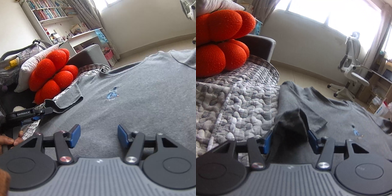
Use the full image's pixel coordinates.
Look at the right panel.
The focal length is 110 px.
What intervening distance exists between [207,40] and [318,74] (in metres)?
2.129

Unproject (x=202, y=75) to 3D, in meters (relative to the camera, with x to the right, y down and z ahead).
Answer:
(-0.272, -0.073, 0.250)

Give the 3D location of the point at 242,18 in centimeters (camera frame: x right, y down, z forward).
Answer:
(-17.6, -28.3, 29.4)

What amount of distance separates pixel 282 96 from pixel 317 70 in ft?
6.757

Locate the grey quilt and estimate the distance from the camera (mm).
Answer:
(217, 98), 200 mm

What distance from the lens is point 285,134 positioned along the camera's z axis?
15.4cm

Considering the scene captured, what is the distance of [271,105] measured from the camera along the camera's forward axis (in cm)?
23.6

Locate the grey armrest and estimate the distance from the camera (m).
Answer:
[260,45], 0.523 m

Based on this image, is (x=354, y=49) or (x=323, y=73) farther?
(x=323, y=73)

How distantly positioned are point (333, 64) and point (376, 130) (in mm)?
2055

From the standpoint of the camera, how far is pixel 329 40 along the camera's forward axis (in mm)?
1905

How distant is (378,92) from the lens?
72.95 inches

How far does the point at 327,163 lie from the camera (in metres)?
0.064

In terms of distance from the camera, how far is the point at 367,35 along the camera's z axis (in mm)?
1816

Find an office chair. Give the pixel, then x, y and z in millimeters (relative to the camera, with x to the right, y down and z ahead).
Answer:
(352, 60), at (861, -563, 1434)

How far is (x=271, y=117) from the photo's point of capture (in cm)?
20.5

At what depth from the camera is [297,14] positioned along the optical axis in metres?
1.627

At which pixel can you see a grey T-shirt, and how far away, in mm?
[345,120], 288 mm

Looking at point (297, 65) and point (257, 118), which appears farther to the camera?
point (297, 65)

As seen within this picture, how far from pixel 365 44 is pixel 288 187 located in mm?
2723

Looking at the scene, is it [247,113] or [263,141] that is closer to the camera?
[263,141]
